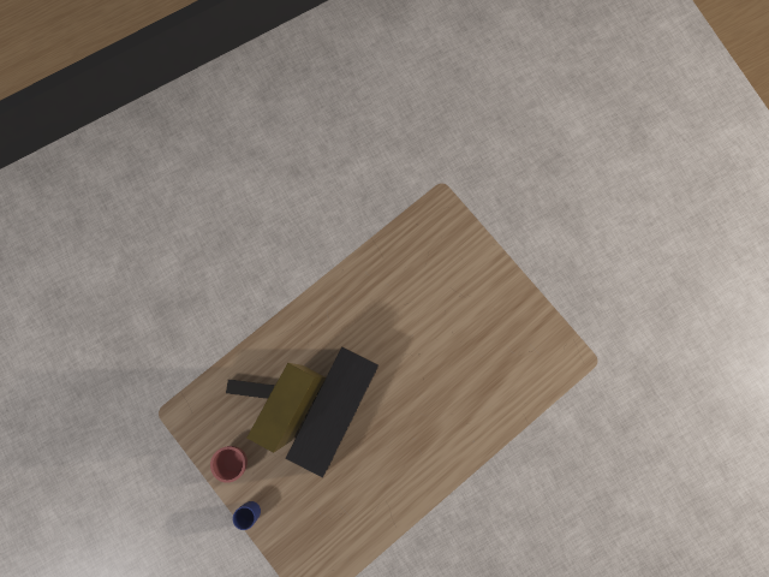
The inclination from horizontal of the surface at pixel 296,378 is 0 deg.
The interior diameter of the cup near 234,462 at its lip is 4.3 centimeters.
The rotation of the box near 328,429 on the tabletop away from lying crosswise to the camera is 64 deg.
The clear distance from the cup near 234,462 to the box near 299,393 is 4.5 centimeters.
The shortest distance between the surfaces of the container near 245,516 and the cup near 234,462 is 3.7 centimeters.
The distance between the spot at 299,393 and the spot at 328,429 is 10.5 centimeters.
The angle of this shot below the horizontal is 82 deg.
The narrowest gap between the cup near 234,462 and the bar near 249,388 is 7.4 centimeters.
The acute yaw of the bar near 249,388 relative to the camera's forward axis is 84 deg.
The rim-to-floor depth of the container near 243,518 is 4.4 centimeters.
